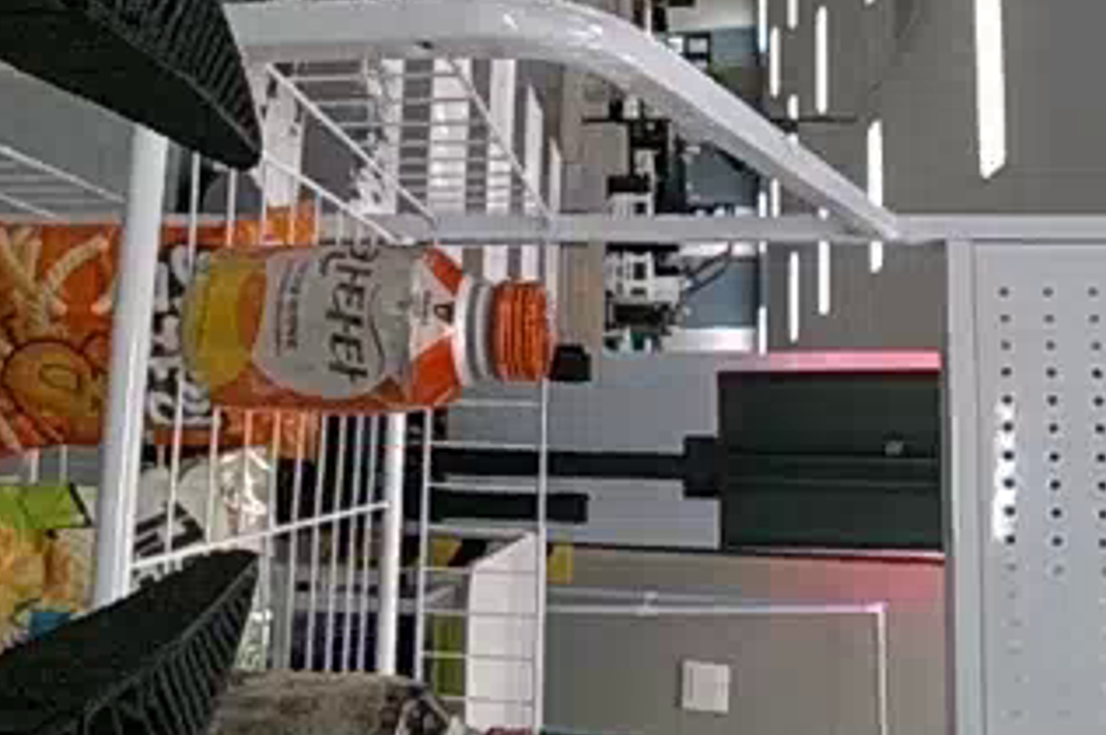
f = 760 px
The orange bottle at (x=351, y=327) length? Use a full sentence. The object referred to as the orange bottle at (x=351, y=327) is roughly 0.130 metres long.
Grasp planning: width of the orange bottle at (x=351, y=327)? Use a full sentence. The width across the orange bottle at (x=351, y=327) works out to 0.059 metres.
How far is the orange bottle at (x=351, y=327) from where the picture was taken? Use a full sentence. The camera sees the orange bottle at (x=351, y=327) at a depth of 0.258 metres.
